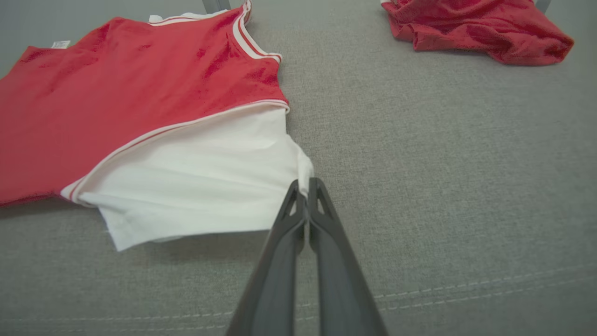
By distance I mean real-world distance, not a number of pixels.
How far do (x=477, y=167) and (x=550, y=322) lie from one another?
8.6 cm

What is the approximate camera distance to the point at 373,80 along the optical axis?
0.665 ft

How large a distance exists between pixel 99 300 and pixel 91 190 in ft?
0.22

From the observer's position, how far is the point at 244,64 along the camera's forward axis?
22.7 cm

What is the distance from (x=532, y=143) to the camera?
5.76 inches

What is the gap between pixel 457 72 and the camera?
199mm

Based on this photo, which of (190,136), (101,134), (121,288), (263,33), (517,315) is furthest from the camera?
(263,33)

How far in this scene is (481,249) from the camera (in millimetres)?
119

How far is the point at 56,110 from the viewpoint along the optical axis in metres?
0.22

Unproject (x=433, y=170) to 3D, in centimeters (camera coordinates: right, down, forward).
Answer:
(8.6, 0.2, 14.6)

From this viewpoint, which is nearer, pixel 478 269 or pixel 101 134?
pixel 478 269

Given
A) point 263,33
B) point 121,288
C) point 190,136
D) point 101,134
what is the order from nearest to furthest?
point 121,288 → point 190,136 → point 101,134 → point 263,33

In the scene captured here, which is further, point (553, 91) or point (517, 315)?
point (553, 91)

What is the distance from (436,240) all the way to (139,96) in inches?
10.54

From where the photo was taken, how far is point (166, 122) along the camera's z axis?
185mm

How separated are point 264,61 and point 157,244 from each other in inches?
6.90

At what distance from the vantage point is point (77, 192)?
0.14m

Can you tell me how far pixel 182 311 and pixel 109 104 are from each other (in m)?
0.20

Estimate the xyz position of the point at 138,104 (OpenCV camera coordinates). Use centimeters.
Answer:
(-14.9, -5.8, 20.8)

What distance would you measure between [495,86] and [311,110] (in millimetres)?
151

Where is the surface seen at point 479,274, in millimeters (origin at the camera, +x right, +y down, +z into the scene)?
(92, 55, 115)

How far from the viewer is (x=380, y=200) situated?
14.0 centimetres

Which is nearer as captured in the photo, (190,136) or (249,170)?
(249,170)
